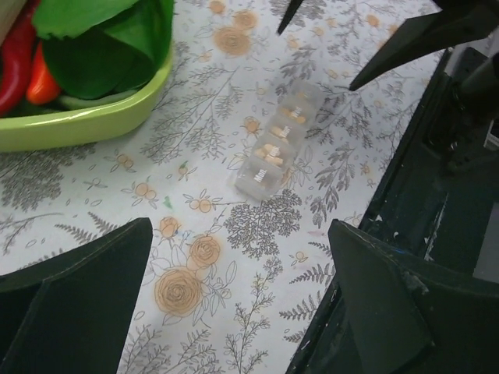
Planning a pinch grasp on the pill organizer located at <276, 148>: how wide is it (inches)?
about 1.7in
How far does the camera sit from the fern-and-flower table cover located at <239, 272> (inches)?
about 10.9in
